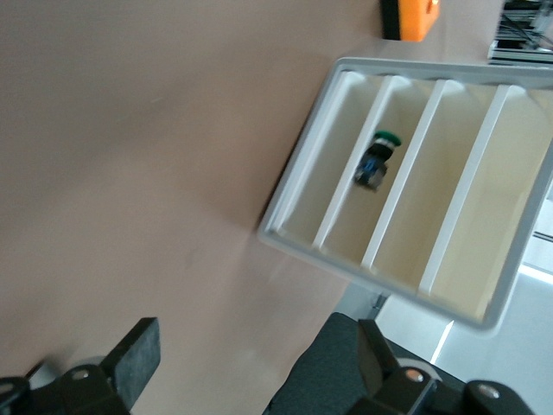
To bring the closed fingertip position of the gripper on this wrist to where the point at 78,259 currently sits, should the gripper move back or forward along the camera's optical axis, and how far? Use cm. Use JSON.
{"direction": "forward", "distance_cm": 12.1}

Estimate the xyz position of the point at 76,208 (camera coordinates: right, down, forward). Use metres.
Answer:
(-0.164, -0.002, 0.269)

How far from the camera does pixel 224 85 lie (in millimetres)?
344

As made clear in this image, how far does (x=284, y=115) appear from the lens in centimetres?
43.8

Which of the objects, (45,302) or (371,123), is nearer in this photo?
(45,302)

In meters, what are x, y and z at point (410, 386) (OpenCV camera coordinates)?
(0.039, 0.052, 0.099)

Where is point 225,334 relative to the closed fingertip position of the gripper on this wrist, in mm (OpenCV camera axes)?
(-70, 124, 341)

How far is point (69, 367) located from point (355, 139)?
427 mm

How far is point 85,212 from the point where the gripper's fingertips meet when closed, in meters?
0.197

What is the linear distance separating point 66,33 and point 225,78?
5.83 inches

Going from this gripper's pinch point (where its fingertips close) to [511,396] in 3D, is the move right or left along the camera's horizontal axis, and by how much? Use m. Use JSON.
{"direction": "right", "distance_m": 0.076}

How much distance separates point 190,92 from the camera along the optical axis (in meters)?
0.315

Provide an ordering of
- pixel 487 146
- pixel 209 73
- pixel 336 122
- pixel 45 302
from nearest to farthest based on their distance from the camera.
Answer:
1. pixel 45 302
2. pixel 209 73
3. pixel 487 146
4. pixel 336 122

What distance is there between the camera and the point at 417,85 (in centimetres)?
44.2

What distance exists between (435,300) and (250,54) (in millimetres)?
324

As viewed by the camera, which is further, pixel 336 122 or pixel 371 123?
pixel 336 122

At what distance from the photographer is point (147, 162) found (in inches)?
12.01

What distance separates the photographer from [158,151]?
310 mm

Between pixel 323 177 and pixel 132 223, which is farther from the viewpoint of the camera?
pixel 323 177

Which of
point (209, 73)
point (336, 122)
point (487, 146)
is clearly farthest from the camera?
point (336, 122)

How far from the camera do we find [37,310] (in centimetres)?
27.3

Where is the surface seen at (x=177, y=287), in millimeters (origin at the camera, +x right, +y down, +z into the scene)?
(-119, 89, 391)

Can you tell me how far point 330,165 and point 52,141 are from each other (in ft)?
1.086

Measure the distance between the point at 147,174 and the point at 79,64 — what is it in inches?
4.07

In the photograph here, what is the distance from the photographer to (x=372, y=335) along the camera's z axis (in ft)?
0.435

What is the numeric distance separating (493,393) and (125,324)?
1.133 feet

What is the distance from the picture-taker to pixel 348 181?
43.2cm
